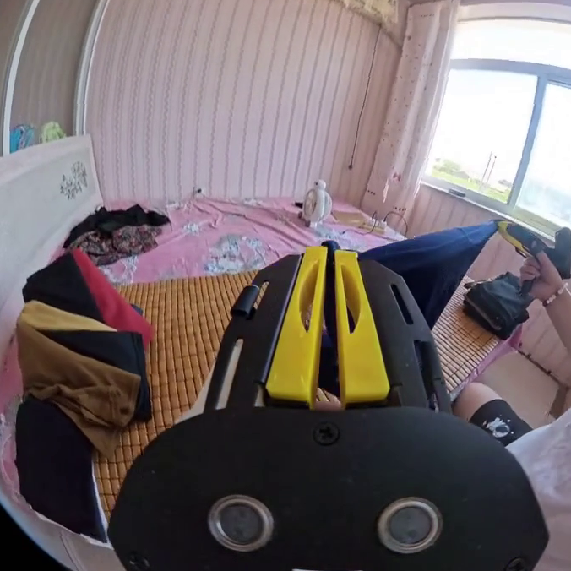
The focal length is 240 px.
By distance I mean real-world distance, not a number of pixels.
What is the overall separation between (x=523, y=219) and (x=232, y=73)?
8.906 feet

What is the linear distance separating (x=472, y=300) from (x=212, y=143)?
7.362 ft

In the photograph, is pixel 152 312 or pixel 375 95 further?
pixel 375 95

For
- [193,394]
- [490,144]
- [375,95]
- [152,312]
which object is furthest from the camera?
[375,95]

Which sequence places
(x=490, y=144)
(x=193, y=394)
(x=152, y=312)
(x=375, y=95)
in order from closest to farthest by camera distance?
(x=193, y=394) → (x=152, y=312) → (x=490, y=144) → (x=375, y=95)

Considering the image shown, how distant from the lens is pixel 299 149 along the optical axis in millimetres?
2058

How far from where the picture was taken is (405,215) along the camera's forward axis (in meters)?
2.056

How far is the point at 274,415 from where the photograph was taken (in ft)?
0.188

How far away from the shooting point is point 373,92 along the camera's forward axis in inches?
71.81

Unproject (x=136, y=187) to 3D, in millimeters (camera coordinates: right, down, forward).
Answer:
(-1372, -787, 1817)

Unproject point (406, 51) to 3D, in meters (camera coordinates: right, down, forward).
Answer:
(1.161, -2.487, 1.462)

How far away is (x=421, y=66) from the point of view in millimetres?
1364

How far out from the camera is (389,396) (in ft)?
0.203

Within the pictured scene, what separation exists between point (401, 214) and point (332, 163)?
917mm

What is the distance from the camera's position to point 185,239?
1.411 m

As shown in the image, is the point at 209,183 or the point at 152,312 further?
the point at 209,183

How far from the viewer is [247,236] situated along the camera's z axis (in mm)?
1514

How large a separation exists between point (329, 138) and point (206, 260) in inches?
70.03

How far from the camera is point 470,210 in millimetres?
1533

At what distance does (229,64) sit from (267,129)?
692 millimetres

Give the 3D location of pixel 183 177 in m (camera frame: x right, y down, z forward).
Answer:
(-0.955, -0.912, 1.922)

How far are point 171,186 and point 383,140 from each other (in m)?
2.238

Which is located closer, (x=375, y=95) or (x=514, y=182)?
(x=514, y=182)
